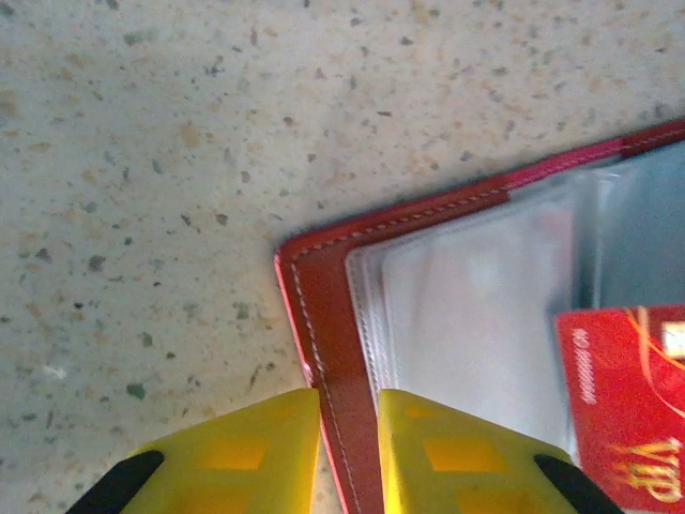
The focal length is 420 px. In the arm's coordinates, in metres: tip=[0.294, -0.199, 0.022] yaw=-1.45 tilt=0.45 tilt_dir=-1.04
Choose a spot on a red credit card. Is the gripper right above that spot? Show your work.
Red credit card: at (622, 353)
Going straight down, the gripper lands at: (333, 387)
Error right in the image ≈ 0.073 m
Error up in the image ≈ 0.003 m
Image right, in the arm's axes = (cos(yaw), sin(yaw)) = (cos(-1.45), sin(-1.45)) = (0.121, -0.993)
Image up, in the arm's axes = (-sin(yaw), cos(yaw)) = (0.993, 0.121)
Move = error right × image right + error up × image up = 0.073 × (0.121, -0.993) + 0.003 × (0.993, 0.121) = (0.012, -0.072) m
Goal = tip + move = (0.294, -0.199) + (0.012, -0.072) = (0.306, -0.271) m
Length of the move = √(0.012² + (-0.072)²) = 0.073 m
Lined up (within 0.02 m)? 0.073 ≥ 0.02, so no
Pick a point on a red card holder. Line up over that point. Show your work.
Red card holder: at (310, 261)
Going straight down, the gripper lands at: (333, 387)
Error right in the image ≈ -0.004 m
Error up in the image ≈ 0.032 m
Image right, in the arm's axes = (cos(yaw), sin(yaw)) = (cos(-1.45), sin(-1.45)) = (0.121, -0.993)
Image up, in the arm's axes = (-sin(yaw), cos(yaw)) = (0.993, 0.121)
Move = error right × image right + error up × image up = -0.004 × (0.121, -0.993) + 0.032 × (0.993, 0.121) = (0.031, 0.008) m
Goal = tip + move = (0.294, -0.199) + (0.031, 0.008) = (0.325, -0.191) m
Length of the move = √(0.031² + 0.008²) = 0.032 m
Lined up before the move (within 0.02 m)? 0.032 ≥ 0.02, so no
